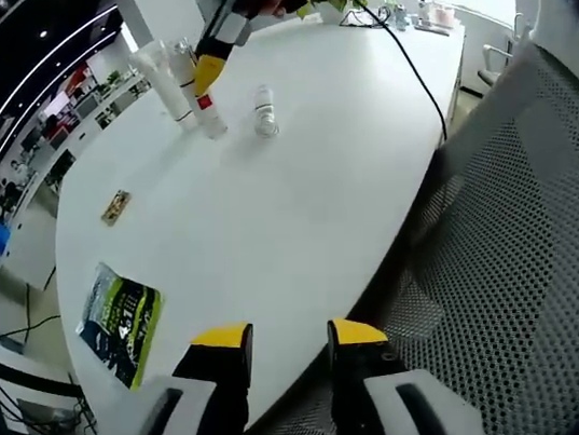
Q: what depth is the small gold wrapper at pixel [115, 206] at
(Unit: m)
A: 0.304 meters
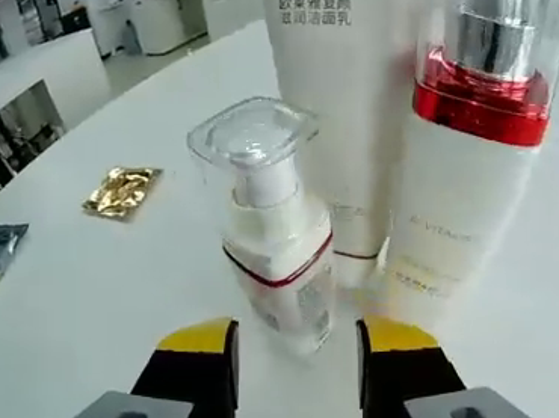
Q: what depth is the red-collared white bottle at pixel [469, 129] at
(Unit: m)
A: 0.063 meters
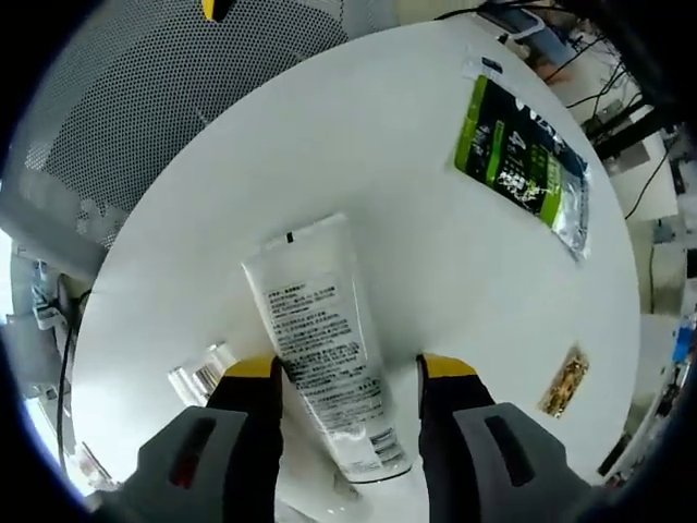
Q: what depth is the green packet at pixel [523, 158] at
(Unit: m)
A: 0.125 meters
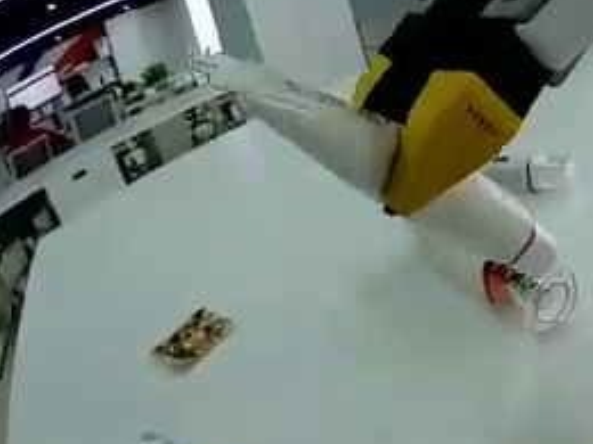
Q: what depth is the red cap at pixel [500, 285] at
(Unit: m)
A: 0.286 meters
